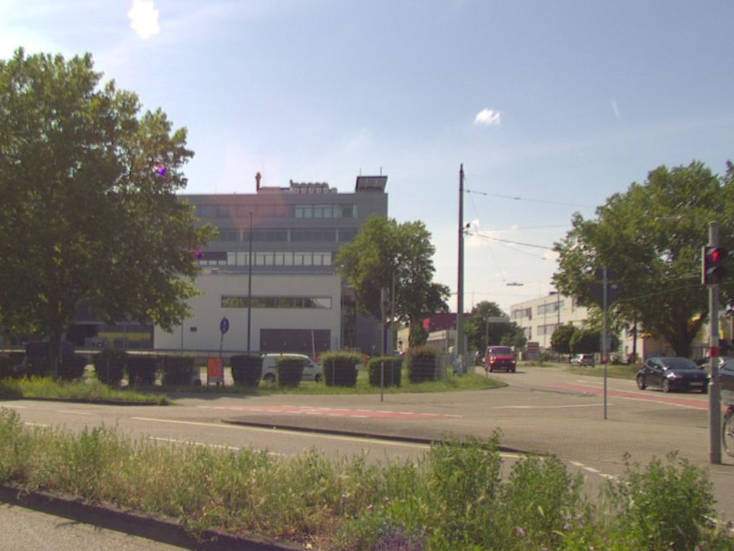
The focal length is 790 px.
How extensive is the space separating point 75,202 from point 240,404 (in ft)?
48.3

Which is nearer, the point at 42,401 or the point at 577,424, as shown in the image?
the point at 577,424

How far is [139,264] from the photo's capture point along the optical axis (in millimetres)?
37503

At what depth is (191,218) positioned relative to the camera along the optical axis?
39.7m

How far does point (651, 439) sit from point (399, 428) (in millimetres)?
4634

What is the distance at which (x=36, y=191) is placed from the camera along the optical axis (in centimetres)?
3674

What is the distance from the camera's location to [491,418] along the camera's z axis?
20.2 metres

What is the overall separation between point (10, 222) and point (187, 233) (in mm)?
9238

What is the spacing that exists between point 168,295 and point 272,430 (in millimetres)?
22766

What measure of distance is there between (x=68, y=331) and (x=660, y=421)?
97.6ft

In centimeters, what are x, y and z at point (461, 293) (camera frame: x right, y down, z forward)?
(436, 89, 3909)

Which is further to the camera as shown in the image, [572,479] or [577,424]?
[577,424]

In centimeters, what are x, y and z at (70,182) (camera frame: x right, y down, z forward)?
(-1420, -441, 3640)

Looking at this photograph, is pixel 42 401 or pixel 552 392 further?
pixel 552 392

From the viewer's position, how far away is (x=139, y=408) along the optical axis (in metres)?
22.4

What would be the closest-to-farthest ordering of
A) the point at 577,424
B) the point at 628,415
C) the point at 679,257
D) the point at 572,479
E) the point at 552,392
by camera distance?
the point at 572,479, the point at 577,424, the point at 628,415, the point at 552,392, the point at 679,257

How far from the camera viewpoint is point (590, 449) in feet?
44.5

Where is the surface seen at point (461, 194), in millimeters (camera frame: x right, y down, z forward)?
(4323, -3743, 39524)

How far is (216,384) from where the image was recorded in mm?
29306

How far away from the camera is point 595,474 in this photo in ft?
34.7

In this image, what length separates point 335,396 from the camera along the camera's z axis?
29029 millimetres

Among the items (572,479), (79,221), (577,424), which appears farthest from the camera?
(79,221)

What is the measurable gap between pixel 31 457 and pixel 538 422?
47.2 ft
